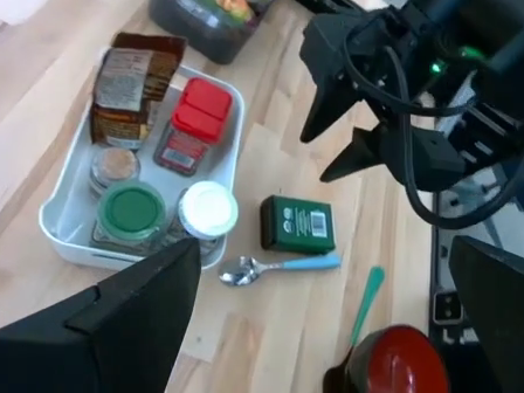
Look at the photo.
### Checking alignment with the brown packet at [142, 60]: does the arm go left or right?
Left

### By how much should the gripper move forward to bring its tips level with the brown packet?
25.4 cm

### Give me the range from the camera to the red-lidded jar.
34.1 cm

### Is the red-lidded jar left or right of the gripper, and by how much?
Left by 10.0 cm

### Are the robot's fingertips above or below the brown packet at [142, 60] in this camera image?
Below

